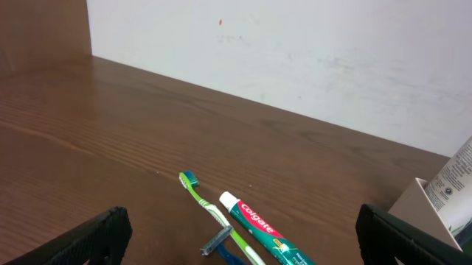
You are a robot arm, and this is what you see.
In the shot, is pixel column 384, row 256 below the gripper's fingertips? Yes.
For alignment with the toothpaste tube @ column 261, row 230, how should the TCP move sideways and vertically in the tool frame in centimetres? 2.7 centimetres right, 14.8 centimetres down.
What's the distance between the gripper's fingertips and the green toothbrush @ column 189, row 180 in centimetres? About 24.3 centimetres.
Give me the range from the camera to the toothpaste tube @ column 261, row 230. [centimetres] About 27.2 centimetres.
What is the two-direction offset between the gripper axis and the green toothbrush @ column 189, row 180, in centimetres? 6.6 centimetres left, 13.0 centimetres down.
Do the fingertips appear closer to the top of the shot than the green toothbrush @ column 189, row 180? No.
